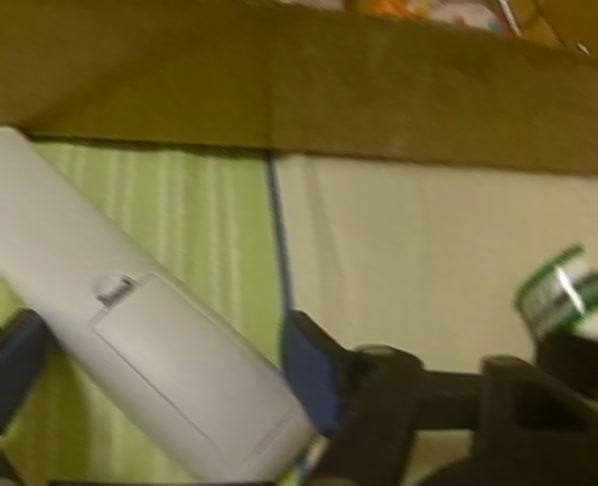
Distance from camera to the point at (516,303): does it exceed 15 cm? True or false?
True
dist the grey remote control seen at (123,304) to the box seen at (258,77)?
About 8.3 cm
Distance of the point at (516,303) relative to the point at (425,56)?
About 9.2 cm
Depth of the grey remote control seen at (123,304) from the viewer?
About 15.8 cm
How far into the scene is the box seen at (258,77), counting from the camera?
About 18.1 cm
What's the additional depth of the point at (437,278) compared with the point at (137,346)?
About 5.3 cm
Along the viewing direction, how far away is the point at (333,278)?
About 19.5 cm
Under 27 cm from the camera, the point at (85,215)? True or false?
True
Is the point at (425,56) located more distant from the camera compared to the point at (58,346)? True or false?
True
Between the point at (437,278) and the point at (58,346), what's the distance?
About 12.8 cm
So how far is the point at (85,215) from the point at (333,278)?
About 8.3 cm
